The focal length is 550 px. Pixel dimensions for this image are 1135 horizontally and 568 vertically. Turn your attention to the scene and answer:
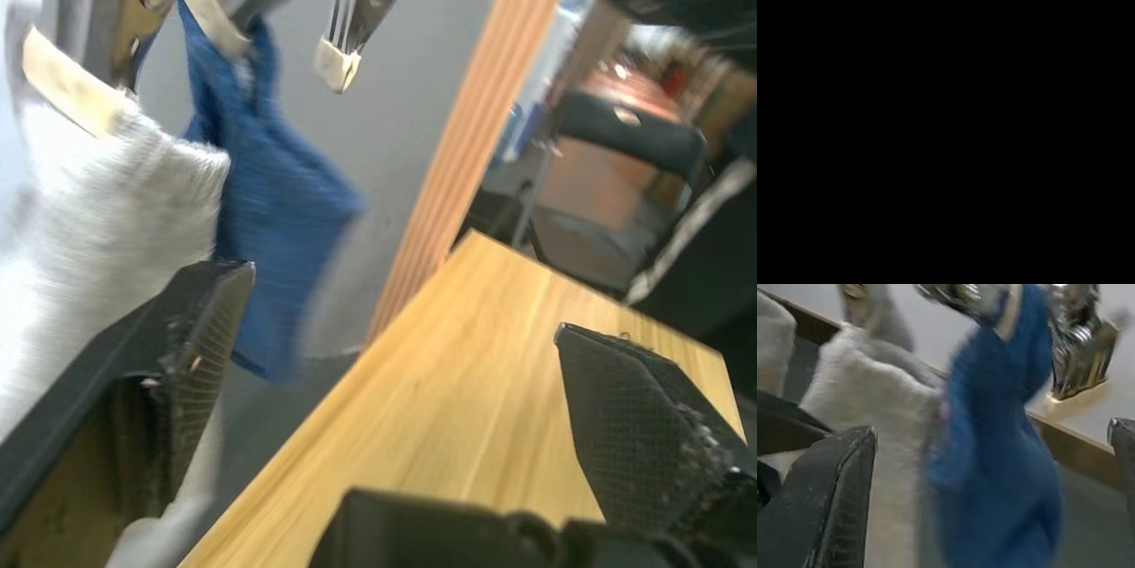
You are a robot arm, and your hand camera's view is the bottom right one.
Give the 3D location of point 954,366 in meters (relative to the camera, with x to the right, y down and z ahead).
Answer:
(0.003, -0.026, 0.234)

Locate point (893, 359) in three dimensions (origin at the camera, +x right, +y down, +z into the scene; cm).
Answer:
(-2.5, -3.2, 25.9)

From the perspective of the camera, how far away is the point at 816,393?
0.265 meters

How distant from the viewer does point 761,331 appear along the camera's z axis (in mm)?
286

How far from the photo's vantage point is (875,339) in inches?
9.95

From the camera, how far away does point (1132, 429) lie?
0.318 ft

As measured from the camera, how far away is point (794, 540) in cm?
6.9

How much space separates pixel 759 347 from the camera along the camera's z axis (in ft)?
0.939

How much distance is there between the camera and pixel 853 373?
25.3 centimetres

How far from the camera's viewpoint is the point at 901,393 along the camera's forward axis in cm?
25.8

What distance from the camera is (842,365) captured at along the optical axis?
0.252 m
